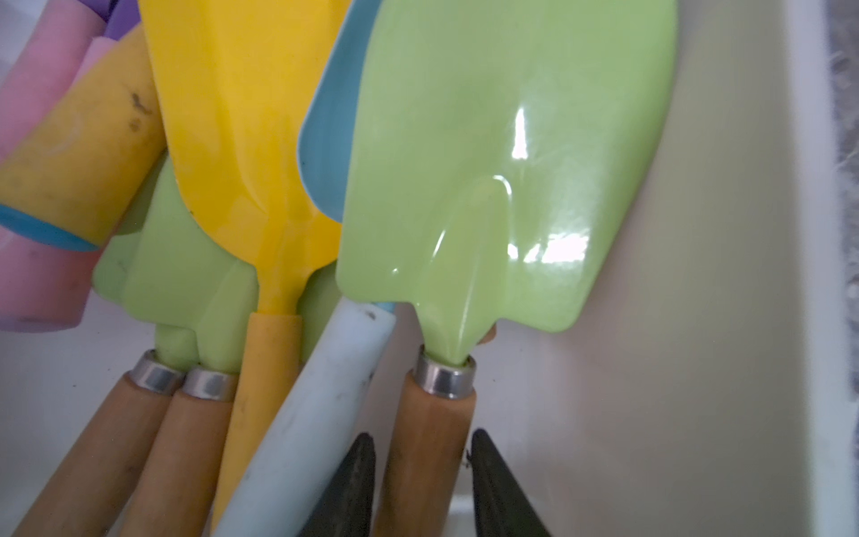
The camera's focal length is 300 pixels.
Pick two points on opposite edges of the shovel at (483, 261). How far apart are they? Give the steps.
Real size ~ 6.1 cm
Edge pixels: (340, 243), (595, 276)
Apparent size = sqrt((595 - 340)**2 + (276 - 243)**2) = 257 px
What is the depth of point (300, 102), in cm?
9.3
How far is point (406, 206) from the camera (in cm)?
7.1
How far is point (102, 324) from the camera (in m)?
0.123
